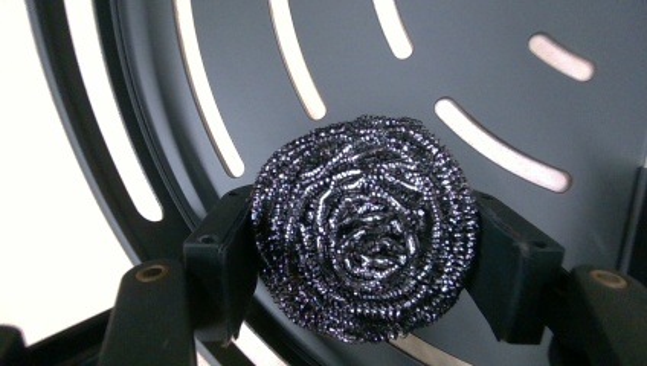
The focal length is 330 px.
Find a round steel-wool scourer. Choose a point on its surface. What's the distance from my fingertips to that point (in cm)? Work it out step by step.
Where the fingertips would meet: pixel (349, 202), depth ≈ 11.2 cm
Round steel-wool scourer: pixel (365, 203), depth ≈ 6.3 cm
Forward = object depth - fingertip depth = 6.3 - 11.2 = -4.9 cm
Right of the fingertips ≈ -0.1 cm
Down from the fingertips ≈ -0.3 cm
Distance = √(forward² + right² + down²) = √((-4.9)² + (-0.1)² + (-0.3)²) = 4.9 cm
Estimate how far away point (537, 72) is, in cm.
12.3
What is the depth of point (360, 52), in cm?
13.1
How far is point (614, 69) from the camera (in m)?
0.120
